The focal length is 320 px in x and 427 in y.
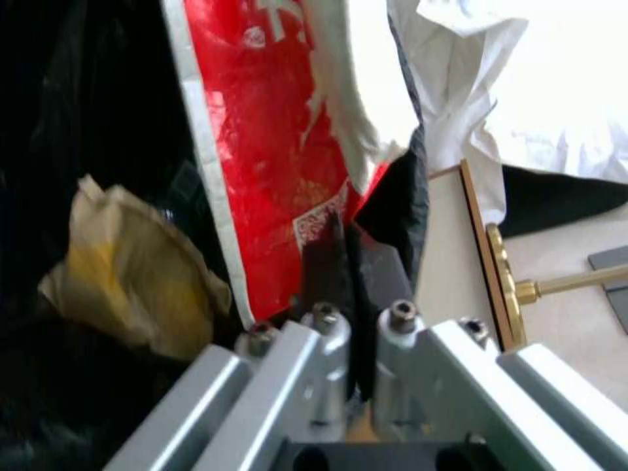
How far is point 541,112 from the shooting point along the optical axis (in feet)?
2.464

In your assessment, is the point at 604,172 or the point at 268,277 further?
the point at 604,172

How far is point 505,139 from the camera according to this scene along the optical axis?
748 millimetres

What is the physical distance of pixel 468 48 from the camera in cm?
56.1

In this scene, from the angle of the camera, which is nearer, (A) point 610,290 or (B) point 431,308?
(B) point 431,308

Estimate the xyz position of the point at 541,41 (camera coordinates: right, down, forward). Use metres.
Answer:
(0.536, -0.345, 0.748)

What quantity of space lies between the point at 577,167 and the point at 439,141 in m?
0.364

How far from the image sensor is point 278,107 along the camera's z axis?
141 mm

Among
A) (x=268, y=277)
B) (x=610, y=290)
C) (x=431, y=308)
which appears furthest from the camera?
(x=610, y=290)

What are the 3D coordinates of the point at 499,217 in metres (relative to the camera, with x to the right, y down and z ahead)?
(0.536, -0.042, 0.920)

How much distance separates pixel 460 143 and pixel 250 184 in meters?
0.756

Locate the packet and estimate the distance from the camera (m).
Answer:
(275,163), 0.143 m

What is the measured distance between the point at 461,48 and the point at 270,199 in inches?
22.19

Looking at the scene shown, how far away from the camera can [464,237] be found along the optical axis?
59.0 centimetres

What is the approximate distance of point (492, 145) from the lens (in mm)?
776

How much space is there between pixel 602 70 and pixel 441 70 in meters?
0.473

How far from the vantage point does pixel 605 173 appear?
80.7 centimetres

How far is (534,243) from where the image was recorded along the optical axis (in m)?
0.878
